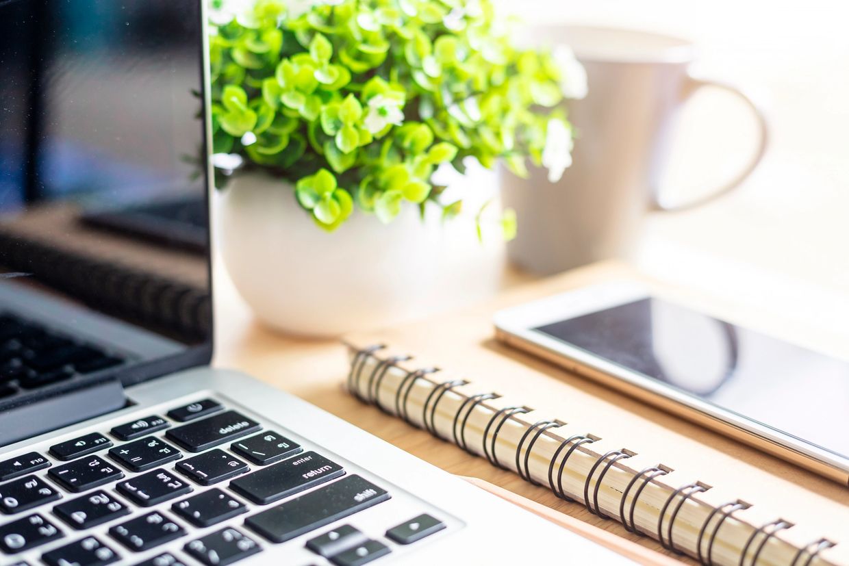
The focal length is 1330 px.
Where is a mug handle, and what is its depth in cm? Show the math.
Location: (745, 170)
Edge pixels: (693, 208), (742, 91)
Apparent span = sqrt((742 - 693)^2 + (208 - 91)^2) = 127 px
Real span ≈ 5.0 cm
Depth = focal length * real span / apparent span = 1330 * 5.0 / 127 = 52.4 cm
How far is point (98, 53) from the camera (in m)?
0.39
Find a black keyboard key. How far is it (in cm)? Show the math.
Location: (315, 509)
Edge pixels: (253, 530), (382, 489)
Apparent span = sqrt((382 - 253)^2 + (530 - 489)^2) = 135 px
Real span ≈ 3.6 cm
Depth = focal length * real span / apparent span = 1330 * 3.6 / 135 = 35.5 cm
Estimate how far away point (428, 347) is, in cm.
45.4
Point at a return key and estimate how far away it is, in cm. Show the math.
Location: (286, 478)
Edge pixels: (233, 491), (338, 464)
Apparent span = sqrt((338 - 233)^2 + (491 - 464)^2) = 108 px
Real span ≈ 3.0 cm
Depth = focal length * real span / apparent span = 1330 * 3.0 / 108 = 36.9 cm
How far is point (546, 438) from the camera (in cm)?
39.3
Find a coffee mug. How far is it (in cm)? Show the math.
Location: (611, 150)
Edge pixels: (544, 272), (672, 38)
Apparent span = sqrt((672 - 544)^2 + (272 - 38)^2) = 267 px
Real span ≈ 10.9 cm
Depth = focal length * real span / apparent span = 1330 * 10.9 / 267 = 54.3 cm
